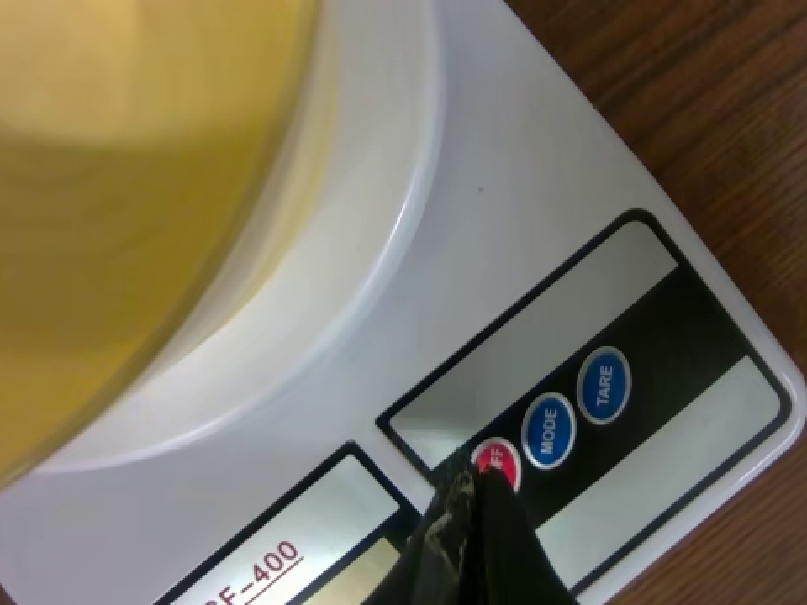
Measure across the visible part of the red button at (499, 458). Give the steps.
True size ≈ 1.0 cm
Edges: (478, 447), (520, 470)
Size in the image = sqrt((520 - 478)^2 + (470 - 447)^2) = 48 px
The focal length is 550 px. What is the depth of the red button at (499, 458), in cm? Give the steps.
Distance from the camera = focal length * true size / size in the image = 550 * 1.0 / 48 = 11.5 cm
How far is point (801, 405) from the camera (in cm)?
11.5
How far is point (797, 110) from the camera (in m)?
0.13
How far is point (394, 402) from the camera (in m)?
0.11
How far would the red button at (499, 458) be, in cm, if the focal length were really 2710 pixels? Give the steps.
Distance from the camera = focal length * true size / size in the image = 2710 * 1.0 / 48 = 56.5 cm
